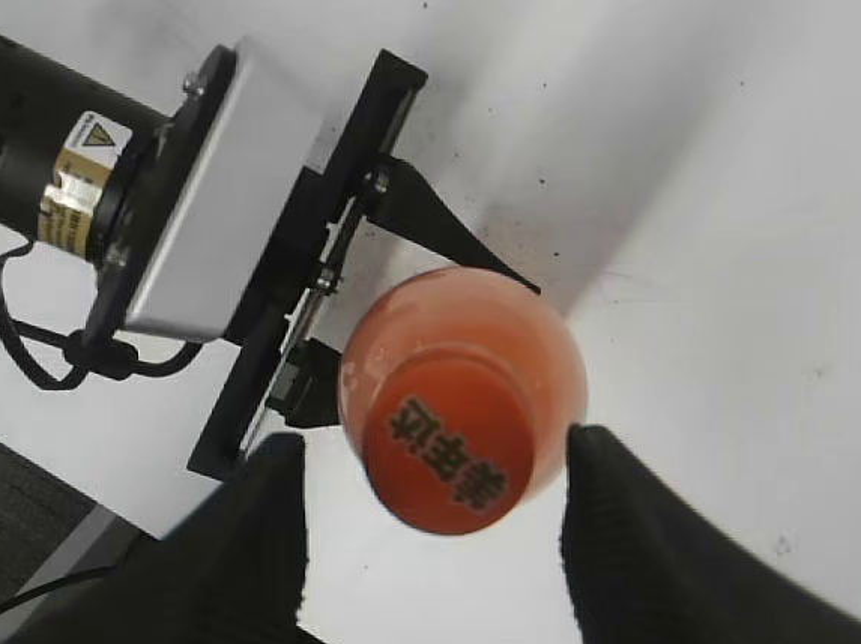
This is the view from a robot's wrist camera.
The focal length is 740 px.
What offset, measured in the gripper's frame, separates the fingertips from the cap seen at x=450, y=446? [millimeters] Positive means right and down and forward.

2, -5, 5

